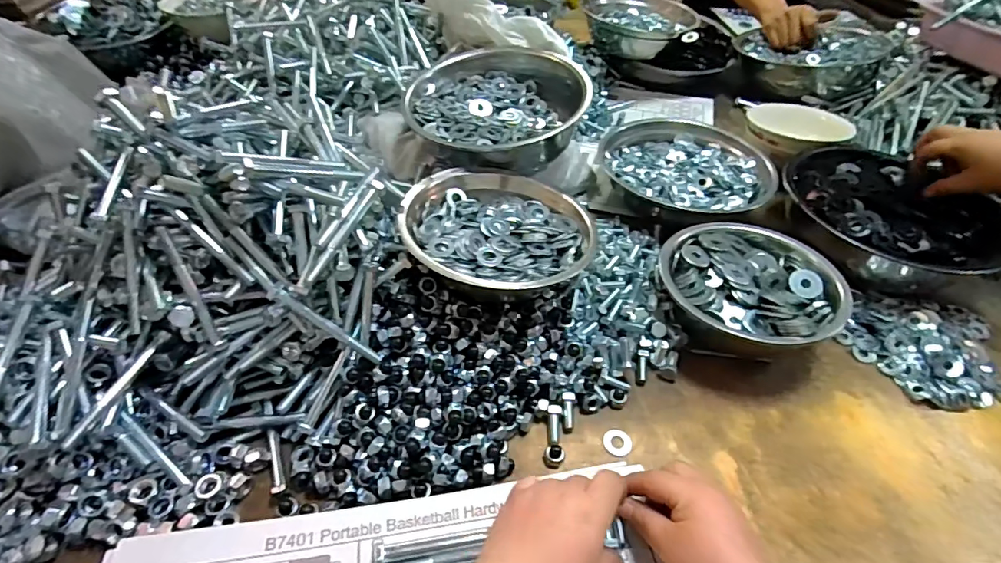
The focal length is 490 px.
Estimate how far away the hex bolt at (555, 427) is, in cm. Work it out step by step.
Endpoints: (554, 404), (554, 445)
Real size ≈ 3.6 cm
Apparent size = 445 − 404 = 41 px
Distance from the camera = focal length × real size / apparent size = 490 × 3.6 / 41 = 43.0 cm
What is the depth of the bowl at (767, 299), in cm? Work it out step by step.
Endpoints: (656, 273), (852, 312)
Real size ≈ 20.7 cm
Apparent size = √((852 − 656)² + (312 − 273)²) = 200 px
Distance from the camera = focal length × real size / apparent size = 490 × 20.7 / 200 = 50.7 cm
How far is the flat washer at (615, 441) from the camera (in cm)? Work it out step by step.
Endpoints: (602, 443), (633, 443)
Real size ≈ 2.7 cm
Apparent size = 633 − 602 = 31 px
Distance from the camera = focal length × real size / apparent size = 490 × 2.7 / 31 = 42.7 cm
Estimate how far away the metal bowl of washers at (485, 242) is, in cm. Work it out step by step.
Endpoints: (396, 225), (598, 246)
Real size ≈ 19.8 cm
Apparent size = √((598 − 396)² + (246 − 225)²) = 203 px
Distance from the camera = focal length × real size / apparent size = 490 × 19.8 / 203 = 47.8 cm
